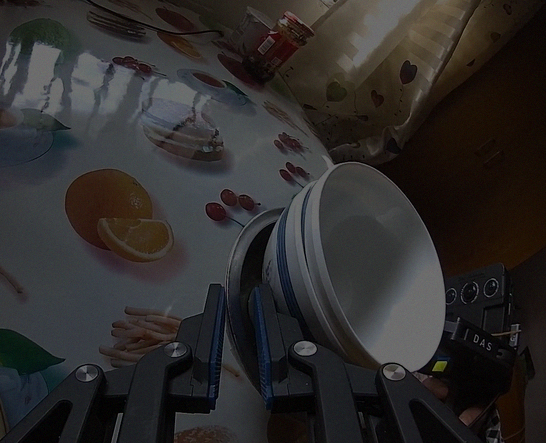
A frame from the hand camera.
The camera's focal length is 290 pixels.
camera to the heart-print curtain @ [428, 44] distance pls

531 millimetres.

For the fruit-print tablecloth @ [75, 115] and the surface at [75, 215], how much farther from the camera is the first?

30 millimetres.

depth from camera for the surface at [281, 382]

69 millimetres.

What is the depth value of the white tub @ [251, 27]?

453 millimetres.

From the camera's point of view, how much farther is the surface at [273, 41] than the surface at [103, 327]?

288 millimetres.

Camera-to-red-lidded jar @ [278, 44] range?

423 millimetres.

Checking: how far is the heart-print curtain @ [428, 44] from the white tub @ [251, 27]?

433 millimetres.

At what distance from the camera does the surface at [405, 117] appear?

650 millimetres.

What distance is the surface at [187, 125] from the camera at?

273 millimetres.

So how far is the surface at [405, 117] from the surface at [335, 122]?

188 millimetres.

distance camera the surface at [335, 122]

695 millimetres.

